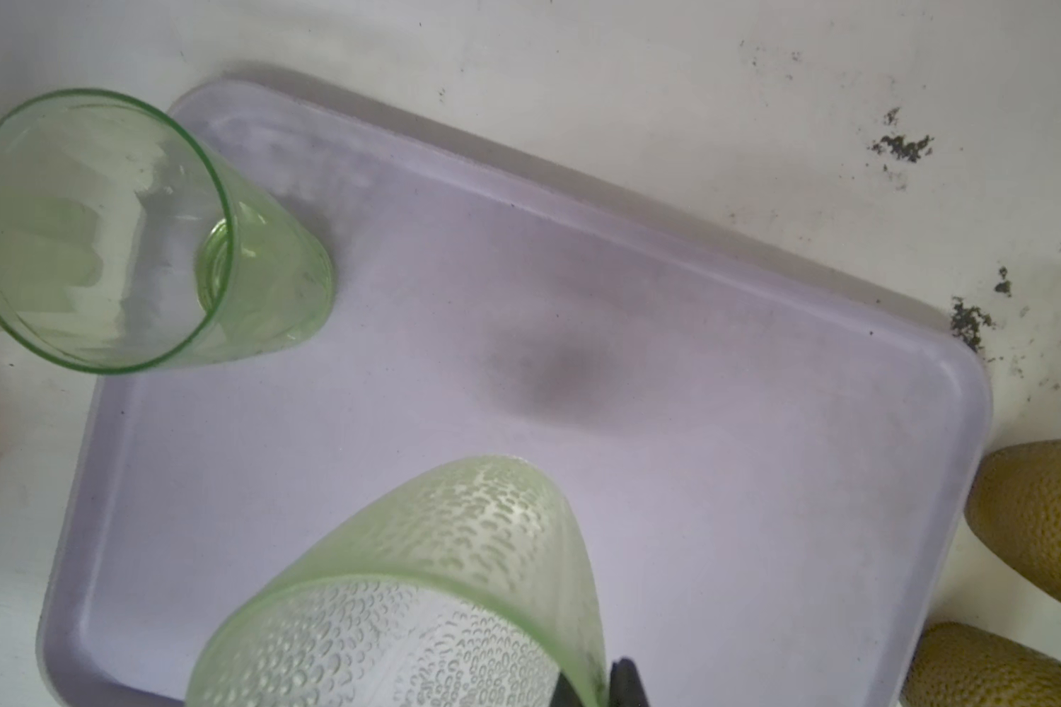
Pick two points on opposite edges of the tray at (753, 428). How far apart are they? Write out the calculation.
True size ≈ 38.7 cm
Edges: (100, 383), (926, 606)
Size in the image = √((926 - 100)² + (606 - 383)²) = 856 px
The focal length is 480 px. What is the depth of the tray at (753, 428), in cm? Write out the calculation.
Distance = focal length × true size / size in the image = 480 × 38.7 / 856 = 21.7 cm
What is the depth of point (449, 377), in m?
0.216
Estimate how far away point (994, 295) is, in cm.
22.9
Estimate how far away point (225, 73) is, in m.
0.205
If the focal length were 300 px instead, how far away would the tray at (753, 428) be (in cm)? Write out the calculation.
Distance = focal length × true size / size in the image = 300 × 38.7 / 856 = 13.6 cm
